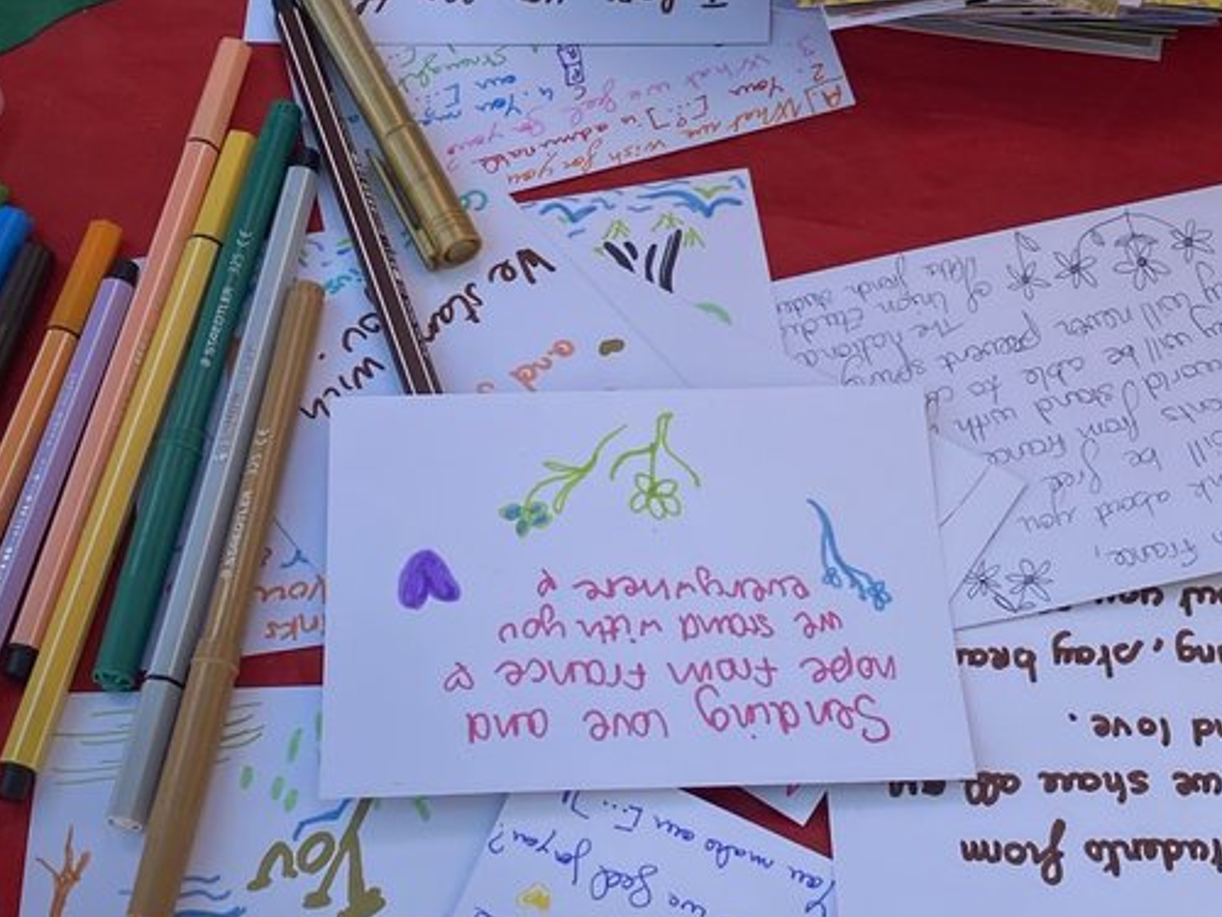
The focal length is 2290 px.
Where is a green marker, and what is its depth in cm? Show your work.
Position in the image: (194, 409)
Endpoints: (106, 685), (282, 106)
Size in the image = √((282 − 106)² + (685 − 106)²) = 605 px
Actual size ≈ 13.3 cm
Distance from the camera = focal length × actual size / size in the image = 2290 × 13.3 / 605 = 50.3 cm
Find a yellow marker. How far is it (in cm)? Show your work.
Position in the image: (118, 480)
Endpoints: (6, 798), (240, 128)
Size in the image = √((240 − 6)² + (798 − 128)²) = 710 px
Actual size ≈ 15.3 cm
Distance from the camera = focal length × actual size / size in the image = 2290 × 15.3 / 710 = 49.3 cm
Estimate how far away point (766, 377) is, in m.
0.50
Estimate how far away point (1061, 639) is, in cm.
46.9
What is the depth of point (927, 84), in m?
0.54
